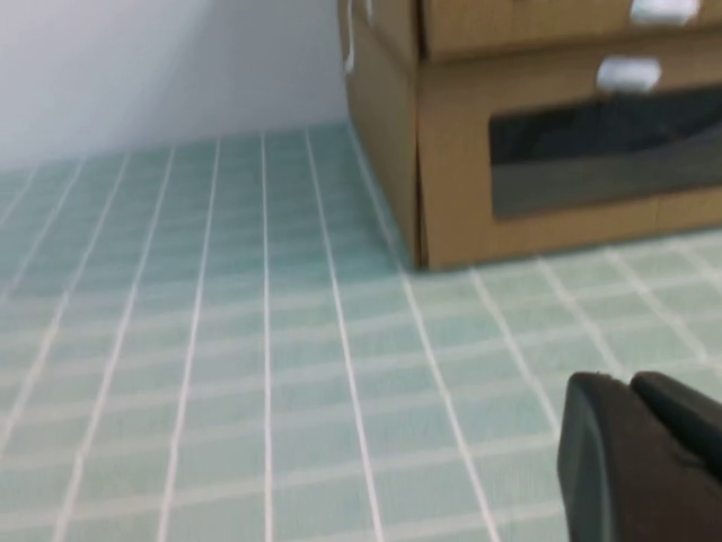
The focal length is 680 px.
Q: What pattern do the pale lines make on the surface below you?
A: The pale lines form a grid of rectangles.
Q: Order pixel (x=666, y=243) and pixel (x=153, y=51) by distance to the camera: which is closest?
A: pixel (x=666, y=243)
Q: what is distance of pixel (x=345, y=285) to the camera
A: 47.5 cm
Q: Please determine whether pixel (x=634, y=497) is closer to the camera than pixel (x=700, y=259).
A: yes
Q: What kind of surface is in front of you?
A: It is a greenish tiled surface, with a brown box-like unit standing on it near a pale wall.
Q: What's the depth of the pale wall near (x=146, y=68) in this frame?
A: 71.1 cm
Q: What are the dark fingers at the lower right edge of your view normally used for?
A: They are normally used for gripping and holding objects.
